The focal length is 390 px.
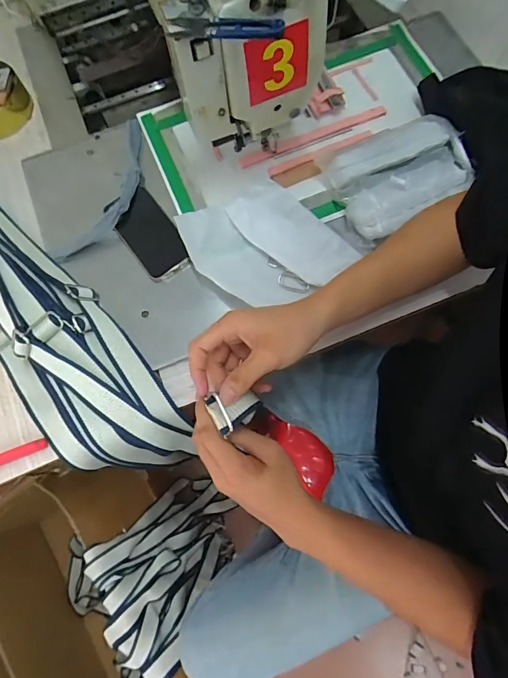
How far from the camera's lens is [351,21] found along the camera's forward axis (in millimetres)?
702

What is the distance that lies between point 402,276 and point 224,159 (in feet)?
1.101

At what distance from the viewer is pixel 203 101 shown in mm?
421

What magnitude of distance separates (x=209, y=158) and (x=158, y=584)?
2.500ft

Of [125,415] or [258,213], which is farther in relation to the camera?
[258,213]

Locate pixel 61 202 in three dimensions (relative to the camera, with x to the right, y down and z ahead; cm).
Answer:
(-29.3, -20.7, 59.0)

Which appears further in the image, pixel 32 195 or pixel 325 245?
pixel 32 195

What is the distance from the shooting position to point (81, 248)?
563 millimetres

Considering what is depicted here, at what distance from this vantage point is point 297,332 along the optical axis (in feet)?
1.273

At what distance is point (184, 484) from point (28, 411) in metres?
0.647

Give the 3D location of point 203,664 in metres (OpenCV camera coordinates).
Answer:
(-0.066, 0.426, 0.507)

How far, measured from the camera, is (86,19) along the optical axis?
63.7 cm

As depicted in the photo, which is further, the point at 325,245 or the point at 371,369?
the point at 371,369

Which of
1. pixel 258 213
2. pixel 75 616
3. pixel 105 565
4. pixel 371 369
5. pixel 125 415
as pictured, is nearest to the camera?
pixel 125 415

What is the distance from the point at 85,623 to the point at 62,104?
1241 mm

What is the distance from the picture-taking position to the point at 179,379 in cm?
51.2

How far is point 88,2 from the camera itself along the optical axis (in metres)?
0.612

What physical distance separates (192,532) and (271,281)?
64.5 centimetres

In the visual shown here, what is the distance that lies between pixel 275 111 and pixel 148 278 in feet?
0.873

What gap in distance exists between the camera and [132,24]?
69.7 cm

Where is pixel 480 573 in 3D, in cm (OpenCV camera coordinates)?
(22.9, 23.6, 39.1)

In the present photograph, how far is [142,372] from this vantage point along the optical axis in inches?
20.01

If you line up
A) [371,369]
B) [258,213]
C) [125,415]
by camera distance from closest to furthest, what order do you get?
[125,415], [258,213], [371,369]
